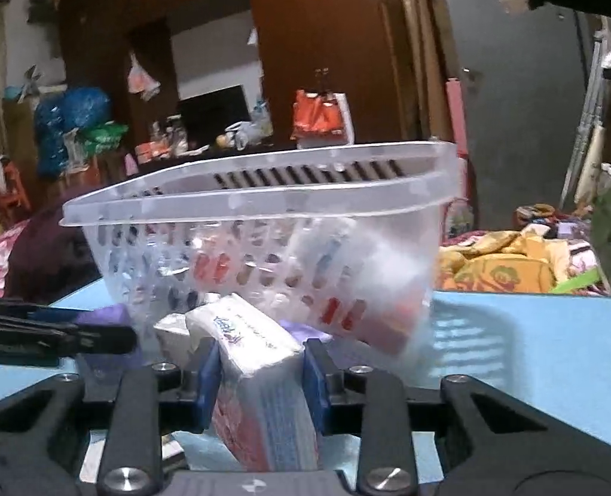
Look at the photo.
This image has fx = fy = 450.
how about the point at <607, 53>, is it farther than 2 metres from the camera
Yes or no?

No.

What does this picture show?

A black gripper holds a small, mostly white packet in front of a pale plastic basket on a light blue surface, with a cluttered room behind.

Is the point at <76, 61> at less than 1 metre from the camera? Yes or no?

No.

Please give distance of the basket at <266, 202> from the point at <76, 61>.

3.85 metres.

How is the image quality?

The image is somewhat soft and grainy, with a hazy look in the brighter areas.

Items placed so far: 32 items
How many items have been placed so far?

32 items

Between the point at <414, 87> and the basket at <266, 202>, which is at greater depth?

The point at <414, 87>.

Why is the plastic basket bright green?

The basket isn't green; it is a translucent whitish colour.

